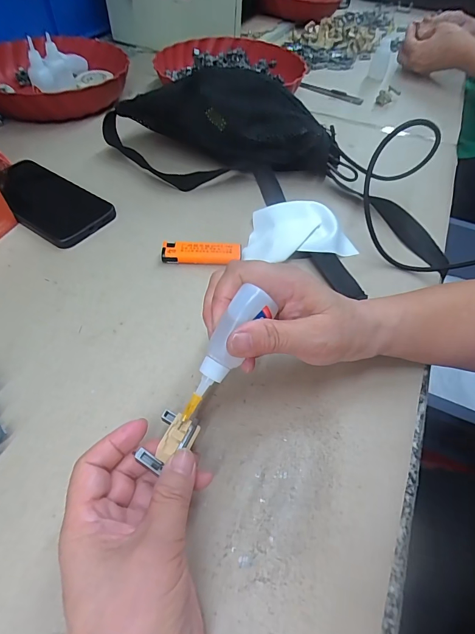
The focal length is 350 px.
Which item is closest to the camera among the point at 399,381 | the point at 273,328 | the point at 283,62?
the point at 273,328

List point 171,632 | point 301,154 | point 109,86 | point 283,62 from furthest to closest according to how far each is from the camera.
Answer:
point 283,62 > point 109,86 > point 301,154 > point 171,632

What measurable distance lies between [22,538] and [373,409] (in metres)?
0.251

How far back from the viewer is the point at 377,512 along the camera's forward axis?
0.226m

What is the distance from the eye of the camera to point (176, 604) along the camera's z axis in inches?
5.78

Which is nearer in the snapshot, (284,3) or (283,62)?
(283,62)

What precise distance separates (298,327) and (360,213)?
273mm

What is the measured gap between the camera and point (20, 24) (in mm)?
709

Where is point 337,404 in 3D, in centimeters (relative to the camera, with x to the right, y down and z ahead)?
(7.7, 6.8, 27.0)

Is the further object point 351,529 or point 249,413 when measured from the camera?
point 249,413

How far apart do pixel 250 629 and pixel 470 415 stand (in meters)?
0.372

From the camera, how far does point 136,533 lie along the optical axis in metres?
0.164

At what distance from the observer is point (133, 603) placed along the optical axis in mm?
140

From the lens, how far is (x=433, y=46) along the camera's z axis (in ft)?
2.136

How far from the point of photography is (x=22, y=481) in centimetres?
22.6

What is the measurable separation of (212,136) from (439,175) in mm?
372

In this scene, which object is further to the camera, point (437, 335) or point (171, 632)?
point (437, 335)

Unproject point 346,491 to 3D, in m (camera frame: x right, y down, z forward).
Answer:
(0.072, 0.117, 0.232)

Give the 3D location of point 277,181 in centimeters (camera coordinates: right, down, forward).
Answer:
(5.0, -17.0, 44.8)

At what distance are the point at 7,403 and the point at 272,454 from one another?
0.199m

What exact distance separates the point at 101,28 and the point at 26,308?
30.85 inches

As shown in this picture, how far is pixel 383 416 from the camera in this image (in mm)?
267

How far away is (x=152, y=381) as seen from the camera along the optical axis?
0.276 metres
